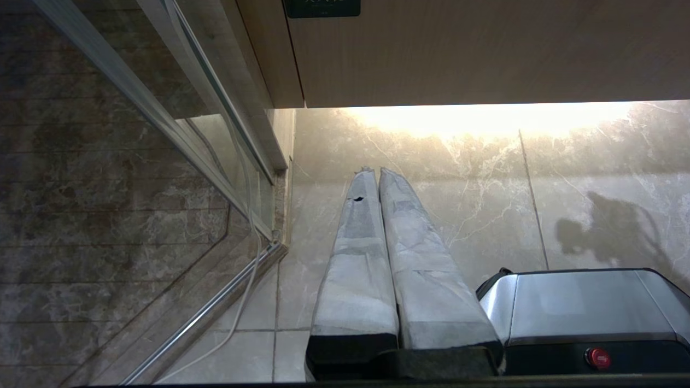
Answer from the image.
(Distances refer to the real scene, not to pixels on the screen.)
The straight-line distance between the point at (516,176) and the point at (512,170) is 1.8 centimeters.
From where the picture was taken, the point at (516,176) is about 78.3 centimeters away.
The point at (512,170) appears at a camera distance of 78.9 centimeters.
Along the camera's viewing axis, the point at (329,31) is 47.3 centimeters out.
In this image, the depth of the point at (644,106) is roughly 83.3 centimeters.
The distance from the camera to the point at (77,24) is 21.0 centimeters.
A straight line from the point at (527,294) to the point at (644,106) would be 68.2 centimeters long.
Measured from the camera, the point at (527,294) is 47.7 centimeters away.
